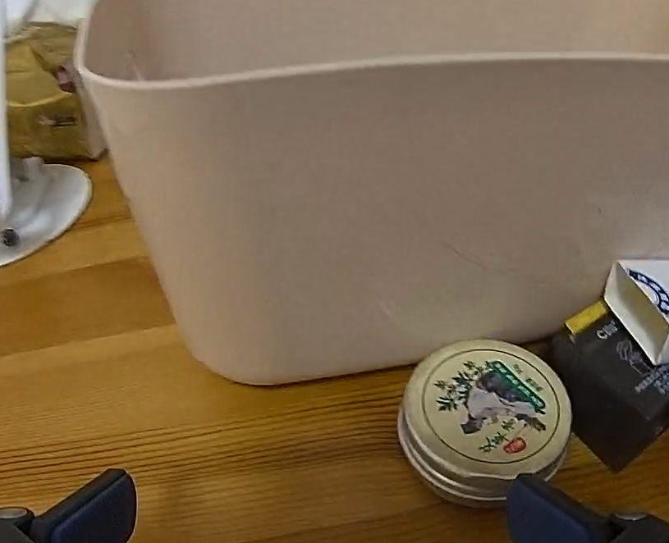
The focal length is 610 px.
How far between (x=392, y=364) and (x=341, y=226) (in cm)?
6.8

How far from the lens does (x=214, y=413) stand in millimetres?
204

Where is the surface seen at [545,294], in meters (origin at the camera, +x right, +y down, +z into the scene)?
(0.067, 0.007, 0.187)

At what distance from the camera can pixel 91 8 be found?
0.18 metres

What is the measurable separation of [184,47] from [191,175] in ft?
0.59

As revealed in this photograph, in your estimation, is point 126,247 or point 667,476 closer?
point 667,476

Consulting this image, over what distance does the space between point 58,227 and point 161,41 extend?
0.11 metres

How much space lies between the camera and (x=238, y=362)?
193 mm

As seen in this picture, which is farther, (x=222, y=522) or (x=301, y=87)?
(x=222, y=522)

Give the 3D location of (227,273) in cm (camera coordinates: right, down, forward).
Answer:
(-2.8, 0.0, 16.3)

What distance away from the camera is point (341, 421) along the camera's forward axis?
199 millimetres

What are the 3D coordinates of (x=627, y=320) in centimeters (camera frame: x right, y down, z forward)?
(9.1, 1.3, 17.5)

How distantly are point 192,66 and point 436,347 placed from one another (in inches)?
7.67

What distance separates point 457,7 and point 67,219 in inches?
9.40

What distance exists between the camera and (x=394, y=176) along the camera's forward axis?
0.14 metres

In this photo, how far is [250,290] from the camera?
0.551 ft

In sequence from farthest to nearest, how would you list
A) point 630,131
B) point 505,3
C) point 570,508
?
point 505,3 → point 630,131 → point 570,508

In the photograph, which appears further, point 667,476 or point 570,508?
point 667,476

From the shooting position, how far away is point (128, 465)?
0.19 m

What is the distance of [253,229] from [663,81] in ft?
0.36

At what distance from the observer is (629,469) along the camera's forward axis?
0.18 metres

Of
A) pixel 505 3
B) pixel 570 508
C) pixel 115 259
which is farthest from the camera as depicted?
pixel 505 3

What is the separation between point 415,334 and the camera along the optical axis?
7.53 inches
